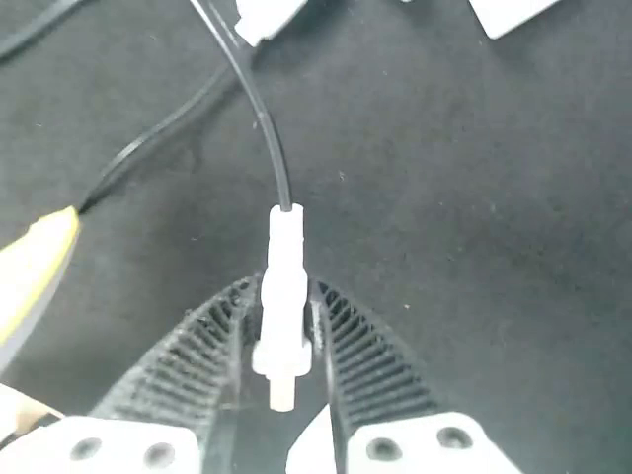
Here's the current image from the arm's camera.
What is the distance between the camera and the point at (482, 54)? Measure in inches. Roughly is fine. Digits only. 9
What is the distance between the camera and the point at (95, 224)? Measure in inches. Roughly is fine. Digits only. 9
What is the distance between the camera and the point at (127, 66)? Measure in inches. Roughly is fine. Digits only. 9
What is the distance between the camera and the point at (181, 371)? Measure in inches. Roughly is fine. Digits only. 4
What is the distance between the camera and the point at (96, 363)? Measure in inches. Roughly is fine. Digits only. 10
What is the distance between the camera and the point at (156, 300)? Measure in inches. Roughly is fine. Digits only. 10
